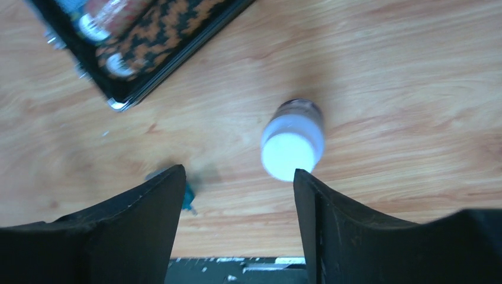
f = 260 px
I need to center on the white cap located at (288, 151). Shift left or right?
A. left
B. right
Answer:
B
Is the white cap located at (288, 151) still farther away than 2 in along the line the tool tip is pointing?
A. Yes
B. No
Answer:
B
